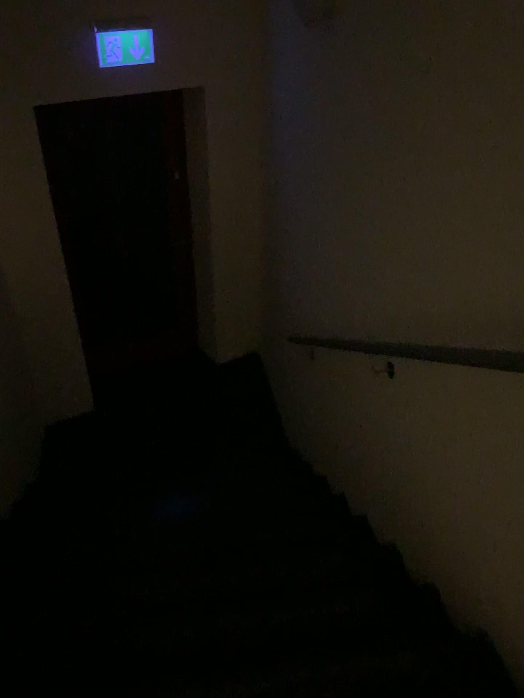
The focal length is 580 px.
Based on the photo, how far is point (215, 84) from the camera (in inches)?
141

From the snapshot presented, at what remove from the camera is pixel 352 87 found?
206 centimetres

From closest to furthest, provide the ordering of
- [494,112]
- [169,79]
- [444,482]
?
[494,112]
[444,482]
[169,79]

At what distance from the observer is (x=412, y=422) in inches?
74.2

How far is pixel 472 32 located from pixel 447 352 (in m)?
0.77

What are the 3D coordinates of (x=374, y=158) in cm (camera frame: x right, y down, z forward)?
(38, -62, 195)

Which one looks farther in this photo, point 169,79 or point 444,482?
point 169,79

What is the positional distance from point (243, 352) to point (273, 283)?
1037 millimetres

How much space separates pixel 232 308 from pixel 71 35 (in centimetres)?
218

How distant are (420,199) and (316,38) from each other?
116 cm

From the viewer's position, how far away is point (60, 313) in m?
3.73

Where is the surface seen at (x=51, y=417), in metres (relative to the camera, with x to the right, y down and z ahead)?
(-1.39, 0.50, 3.87)

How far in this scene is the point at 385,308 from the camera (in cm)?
202

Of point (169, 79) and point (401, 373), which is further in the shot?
point (169, 79)

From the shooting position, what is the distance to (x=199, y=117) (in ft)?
12.2

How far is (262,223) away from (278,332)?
752 mm

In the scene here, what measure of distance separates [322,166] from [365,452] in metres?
1.24

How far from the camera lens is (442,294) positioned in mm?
1580

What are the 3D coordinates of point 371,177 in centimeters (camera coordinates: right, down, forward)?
(38, -56, 200)

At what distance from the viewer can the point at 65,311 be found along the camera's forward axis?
3738 mm

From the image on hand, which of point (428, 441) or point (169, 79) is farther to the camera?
point (169, 79)

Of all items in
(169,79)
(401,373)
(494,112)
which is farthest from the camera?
(169,79)

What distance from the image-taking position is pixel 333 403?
276 centimetres
